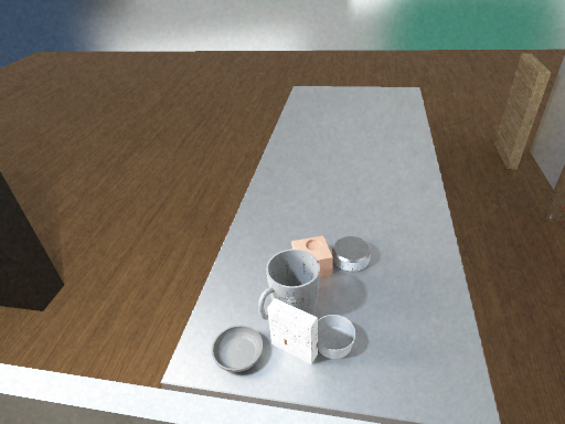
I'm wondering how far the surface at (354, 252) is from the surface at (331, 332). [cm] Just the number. 19.7
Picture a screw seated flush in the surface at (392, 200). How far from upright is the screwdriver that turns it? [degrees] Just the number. 0
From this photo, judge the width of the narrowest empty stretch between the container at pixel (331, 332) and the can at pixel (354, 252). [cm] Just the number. 14.5
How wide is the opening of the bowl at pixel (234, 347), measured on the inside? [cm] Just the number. 8.6
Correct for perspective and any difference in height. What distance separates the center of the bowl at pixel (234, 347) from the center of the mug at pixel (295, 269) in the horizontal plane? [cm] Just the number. 14.2
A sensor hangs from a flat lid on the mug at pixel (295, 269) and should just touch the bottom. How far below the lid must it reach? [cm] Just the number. 11.2
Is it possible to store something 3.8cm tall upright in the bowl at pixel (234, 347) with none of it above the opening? No.
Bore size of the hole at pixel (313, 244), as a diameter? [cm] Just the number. 3.6
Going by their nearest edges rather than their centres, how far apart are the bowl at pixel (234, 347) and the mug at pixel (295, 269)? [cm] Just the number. 2.5
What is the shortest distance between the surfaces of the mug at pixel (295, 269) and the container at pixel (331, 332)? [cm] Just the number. 2.2
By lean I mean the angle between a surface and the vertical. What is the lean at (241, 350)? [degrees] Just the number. 90
